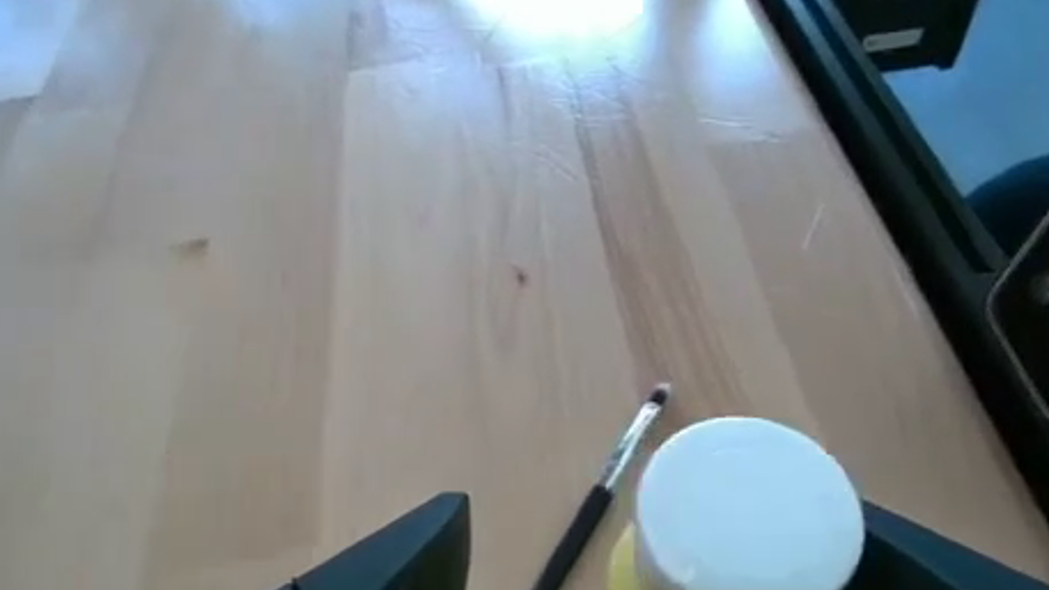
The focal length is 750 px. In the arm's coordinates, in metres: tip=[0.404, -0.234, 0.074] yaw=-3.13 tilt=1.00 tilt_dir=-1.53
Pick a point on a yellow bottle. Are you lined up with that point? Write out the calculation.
Yellow bottle: pixel (735, 554)
Spot straight below the gripper: (644, 527)
Offset right in the image ~ 0.009 m
Offset up in the image ~ -0.015 m
Image right, in the arm's axes = (cos(yaw), sin(yaw)) = (cos(-3.13), sin(-3.13)) = (-1.000, -0.012)
Image up, in the arm's axes = (-sin(yaw), cos(yaw)) = (0.012, -1.000)
Move = offset right * image right + offset up * image up = 0.009 * (-1.000, -0.012) + (-0.015) * (0.012, -1.000) = (-0.009, 0.015) m
New position = tip + move = (0.404, -0.234) + (-0.009, 0.015) = (0.395, -0.219) m
Distance to move = sqrt((-0.009)**2 + 0.015**2) = 0.017 m
Lined up (within 0.02 m)? 0.017 < 0.02, so yes
